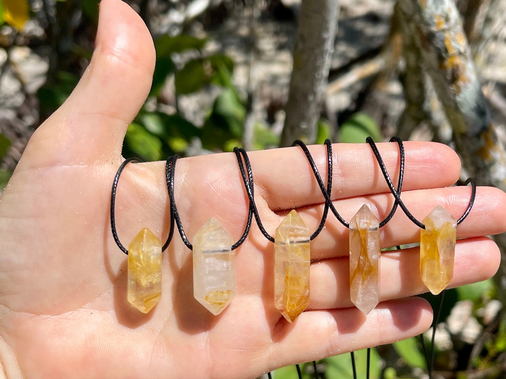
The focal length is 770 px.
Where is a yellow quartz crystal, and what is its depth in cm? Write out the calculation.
Location: (292, 266)
Edge pixels: (291, 322), (293, 210)
Size in pixels = √((293 − 291)² + (322 − 210)²) = 112 px
Real size ≈ 3.6 cm
Distance = focal length × real size ÷ size in pixels = 770 × 3.6 ÷ 112 = 24.8 cm
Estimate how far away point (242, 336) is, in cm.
25.9
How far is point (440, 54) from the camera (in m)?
0.258
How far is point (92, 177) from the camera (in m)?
0.248
